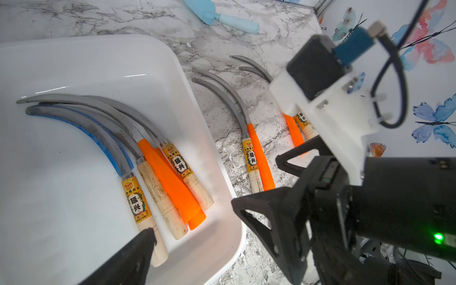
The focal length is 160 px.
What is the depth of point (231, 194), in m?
0.246
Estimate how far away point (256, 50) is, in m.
0.440
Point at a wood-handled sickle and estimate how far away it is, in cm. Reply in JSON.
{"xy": [57, 112], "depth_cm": 23.6}
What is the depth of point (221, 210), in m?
0.300
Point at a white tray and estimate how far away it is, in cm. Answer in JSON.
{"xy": [67, 223], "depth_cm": 22.1}
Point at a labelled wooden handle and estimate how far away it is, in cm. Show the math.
Pixel: (168, 210)
Opposite edges: (142, 162), (182, 236)
Span in the image = √((182 - 142)² + (236 - 162)²) = 84 px
Actual span ≈ 12.6 cm
Depth = focal length · actual span / span in the image = 160 · 12.6 / 84 = 24.0 cm
